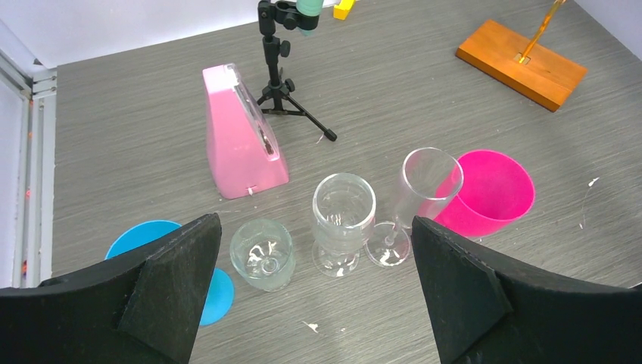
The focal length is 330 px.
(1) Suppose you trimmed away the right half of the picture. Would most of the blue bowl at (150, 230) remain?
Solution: yes
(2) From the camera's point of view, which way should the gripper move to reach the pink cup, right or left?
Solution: right
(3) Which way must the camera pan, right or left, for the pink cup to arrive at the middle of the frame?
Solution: right
